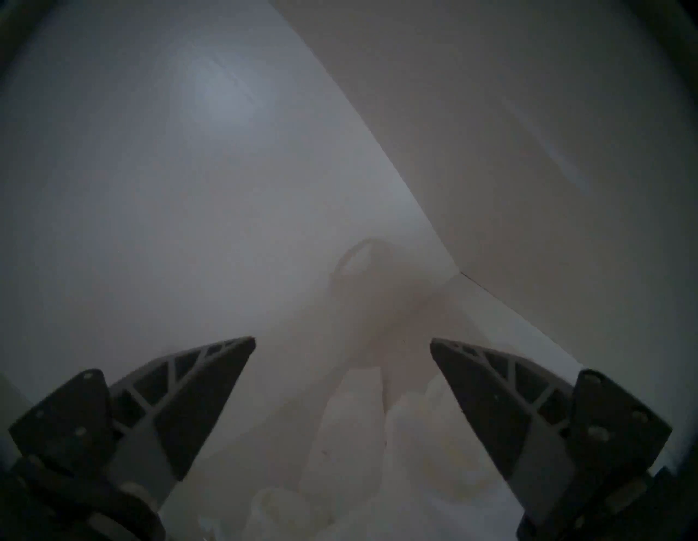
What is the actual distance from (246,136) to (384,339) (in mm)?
408

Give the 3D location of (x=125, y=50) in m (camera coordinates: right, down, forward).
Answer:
(-0.277, -0.274, 0.245)

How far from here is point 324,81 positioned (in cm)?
31.4

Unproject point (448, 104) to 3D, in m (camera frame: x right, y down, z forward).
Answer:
(0.071, -0.112, 0.170)

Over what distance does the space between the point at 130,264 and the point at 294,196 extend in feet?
0.87

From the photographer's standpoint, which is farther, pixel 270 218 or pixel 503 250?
pixel 270 218

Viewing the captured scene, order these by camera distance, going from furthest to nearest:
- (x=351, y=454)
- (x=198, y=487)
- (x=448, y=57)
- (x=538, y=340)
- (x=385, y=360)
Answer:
(x=198, y=487), (x=385, y=360), (x=351, y=454), (x=538, y=340), (x=448, y=57)

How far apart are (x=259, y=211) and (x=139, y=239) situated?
7.07 inches

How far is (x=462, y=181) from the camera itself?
23.5cm

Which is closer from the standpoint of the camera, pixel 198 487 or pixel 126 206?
pixel 126 206

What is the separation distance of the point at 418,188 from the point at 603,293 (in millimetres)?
246

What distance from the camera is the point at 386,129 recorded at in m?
0.29

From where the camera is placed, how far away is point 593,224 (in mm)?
127

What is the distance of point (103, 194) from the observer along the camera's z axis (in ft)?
1.02

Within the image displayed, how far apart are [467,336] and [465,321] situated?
0.094 ft

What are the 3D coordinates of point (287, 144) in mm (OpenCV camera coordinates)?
(-76, -162, 341)

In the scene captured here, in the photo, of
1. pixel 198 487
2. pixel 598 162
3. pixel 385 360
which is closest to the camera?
pixel 598 162

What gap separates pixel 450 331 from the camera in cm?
42.0

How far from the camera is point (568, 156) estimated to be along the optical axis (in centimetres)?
11.3

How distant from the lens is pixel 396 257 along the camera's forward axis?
1.450ft

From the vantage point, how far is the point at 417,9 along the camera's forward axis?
0.12m

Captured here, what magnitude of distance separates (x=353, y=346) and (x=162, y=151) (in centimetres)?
43.6
